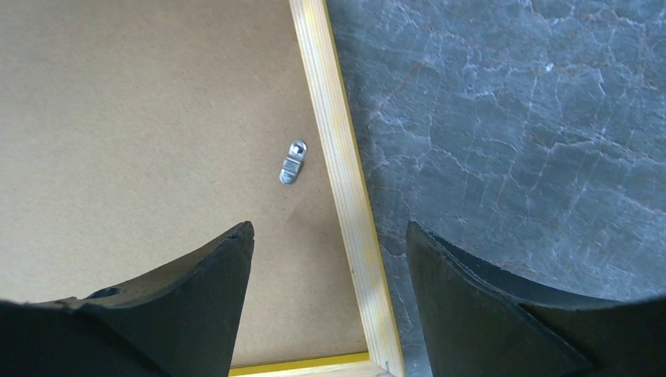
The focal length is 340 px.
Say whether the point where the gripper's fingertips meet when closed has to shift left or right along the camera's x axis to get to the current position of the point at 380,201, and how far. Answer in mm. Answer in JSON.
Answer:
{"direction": "right", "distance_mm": 27}

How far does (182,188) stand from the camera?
185mm

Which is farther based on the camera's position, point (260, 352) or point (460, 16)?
point (260, 352)

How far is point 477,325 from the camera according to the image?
0.254 ft

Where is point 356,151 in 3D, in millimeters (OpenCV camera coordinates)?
(13, -19, 171)

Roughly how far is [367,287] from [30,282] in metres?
0.205

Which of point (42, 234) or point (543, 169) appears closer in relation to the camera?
point (543, 169)

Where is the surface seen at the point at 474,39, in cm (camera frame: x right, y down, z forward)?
(6.9, -7.3, 16.3)

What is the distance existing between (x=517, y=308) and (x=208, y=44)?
17.6cm

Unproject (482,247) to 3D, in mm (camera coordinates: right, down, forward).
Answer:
(79, 30, 176)

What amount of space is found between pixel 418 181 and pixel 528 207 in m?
0.056

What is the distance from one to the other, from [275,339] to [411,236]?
0.108 meters

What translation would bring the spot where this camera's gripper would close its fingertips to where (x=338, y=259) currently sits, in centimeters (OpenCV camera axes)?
(0.5, 2.0, 3.1)

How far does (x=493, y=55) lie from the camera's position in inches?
6.42

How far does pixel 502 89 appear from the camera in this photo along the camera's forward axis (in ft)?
0.540

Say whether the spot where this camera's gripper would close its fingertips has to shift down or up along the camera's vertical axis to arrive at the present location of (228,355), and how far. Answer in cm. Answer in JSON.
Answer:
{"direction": "down", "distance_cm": 3.9}

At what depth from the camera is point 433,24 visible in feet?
0.541

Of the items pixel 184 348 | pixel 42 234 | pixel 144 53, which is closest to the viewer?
pixel 184 348

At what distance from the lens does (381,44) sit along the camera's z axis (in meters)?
0.169

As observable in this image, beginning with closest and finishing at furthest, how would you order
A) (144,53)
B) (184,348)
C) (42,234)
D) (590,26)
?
(184,348), (590,26), (144,53), (42,234)

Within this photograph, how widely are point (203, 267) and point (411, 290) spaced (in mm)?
125

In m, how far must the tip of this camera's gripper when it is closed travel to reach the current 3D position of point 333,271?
0.042

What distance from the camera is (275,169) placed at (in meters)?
0.178

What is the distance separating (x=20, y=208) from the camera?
0.200 meters

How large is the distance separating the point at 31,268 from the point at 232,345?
0.555 ft

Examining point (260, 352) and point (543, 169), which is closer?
point (543, 169)

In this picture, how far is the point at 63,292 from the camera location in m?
0.203
